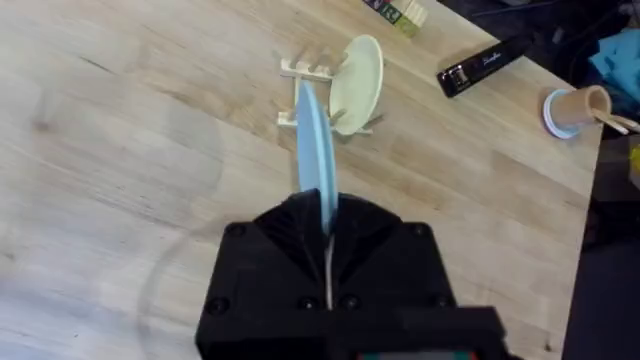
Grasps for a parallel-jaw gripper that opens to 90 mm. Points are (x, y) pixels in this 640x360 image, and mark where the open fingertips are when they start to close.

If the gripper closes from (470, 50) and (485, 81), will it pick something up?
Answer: Yes

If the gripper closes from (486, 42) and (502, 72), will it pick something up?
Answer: Yes

